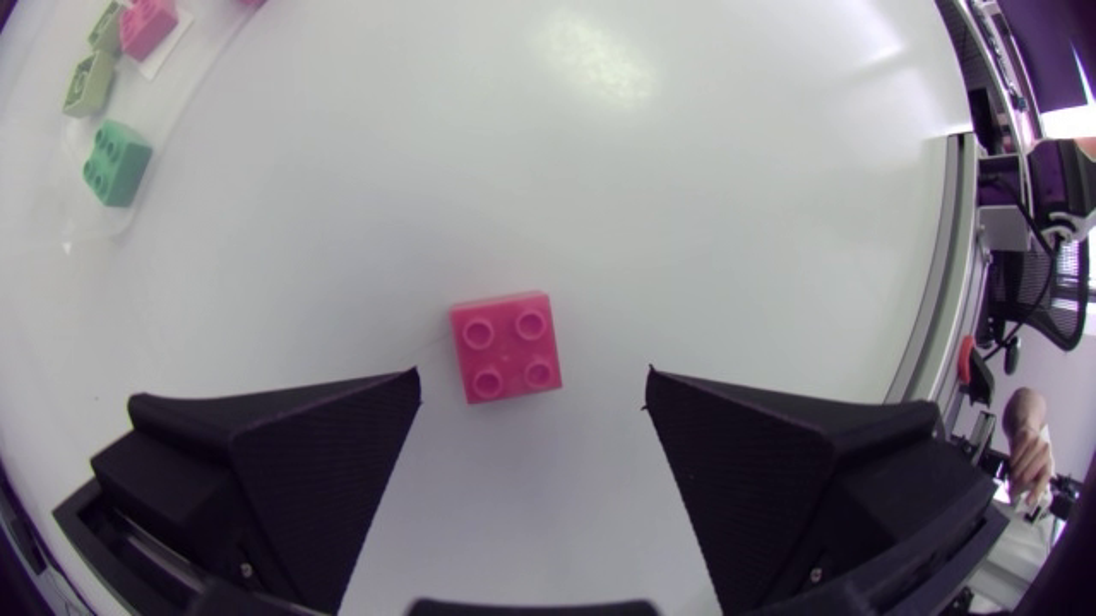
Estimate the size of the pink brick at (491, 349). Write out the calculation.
Physical size: about 3.1 cm
Edges: (458, 355), (554, 338)
Apparent size = sqrt((554 - 458)^2 + (355 - 338)^2) = 97 px
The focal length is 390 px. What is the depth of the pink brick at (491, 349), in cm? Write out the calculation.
Depth = focal length * physical size / apparent size = 390 * 3.1 / 97 = 12.5 cm
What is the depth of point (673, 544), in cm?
15.8
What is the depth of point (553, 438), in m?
0.14
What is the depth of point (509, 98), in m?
0.13
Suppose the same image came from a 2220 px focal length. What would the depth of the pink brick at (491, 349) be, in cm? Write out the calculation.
Depth = focal length * physical size / apparent size = 2220 * 3.1 / 97 = 70.9 cm
